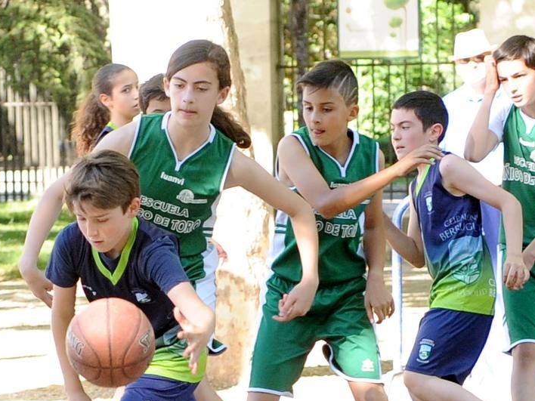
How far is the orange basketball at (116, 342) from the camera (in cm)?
982.1
